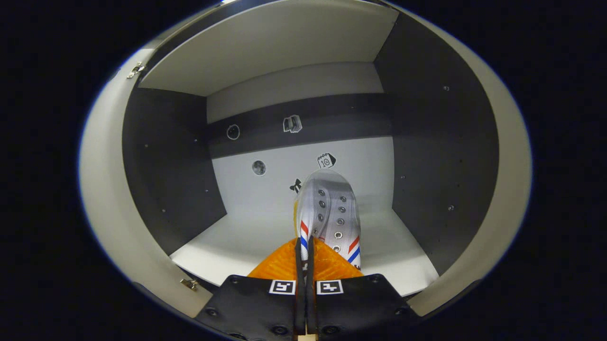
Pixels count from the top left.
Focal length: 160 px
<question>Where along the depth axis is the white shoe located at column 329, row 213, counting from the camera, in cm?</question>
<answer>14.9 cm</answer>
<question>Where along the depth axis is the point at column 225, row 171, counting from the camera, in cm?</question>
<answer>38.7 cm</answer>
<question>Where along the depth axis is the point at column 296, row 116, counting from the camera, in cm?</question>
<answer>32.1 cm</answer>
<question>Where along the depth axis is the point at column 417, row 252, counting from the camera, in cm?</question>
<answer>16.7 cm</answer>
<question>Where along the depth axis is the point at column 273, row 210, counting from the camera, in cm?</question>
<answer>39.1 cm</answer>
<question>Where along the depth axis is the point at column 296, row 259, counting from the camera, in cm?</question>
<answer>9.4 cm</answer>
